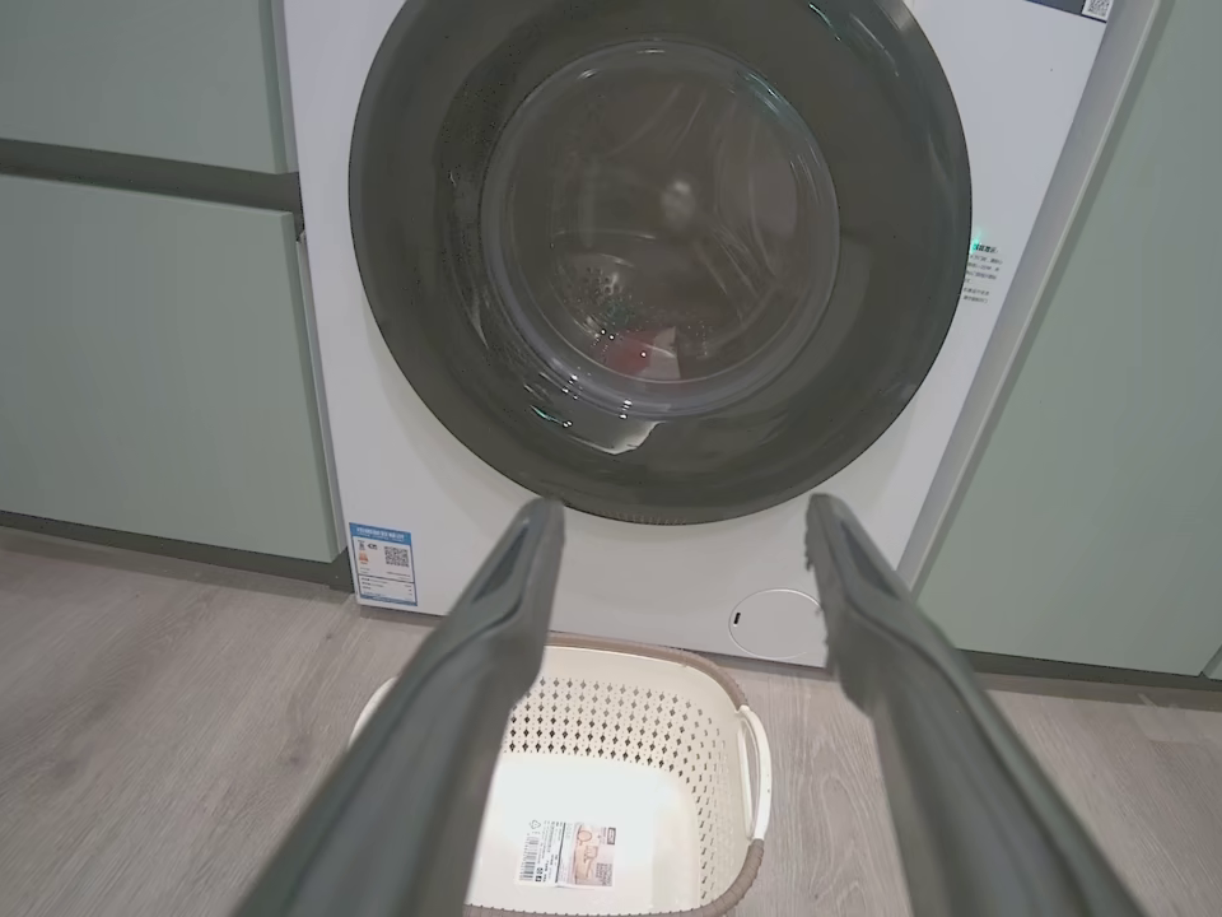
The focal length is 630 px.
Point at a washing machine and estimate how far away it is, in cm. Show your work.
Pixel: (675, 205)
Endpoints: (315, 332), (990, 332)
Span in the image = 990 - 315 = 675 px
Actual span ≈ 61.9 cm
Distance = focal length · actual span / span in the image = 630 · 61.9 / 675 = 57.8 cm
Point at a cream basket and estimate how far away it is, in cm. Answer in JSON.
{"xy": [635, 740], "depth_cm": 62.4}
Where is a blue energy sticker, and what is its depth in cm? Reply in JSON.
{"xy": [381, 545], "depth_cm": 70.3}
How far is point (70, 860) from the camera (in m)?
0.493
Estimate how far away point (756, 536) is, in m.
0.676
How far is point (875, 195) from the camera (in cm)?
48.3
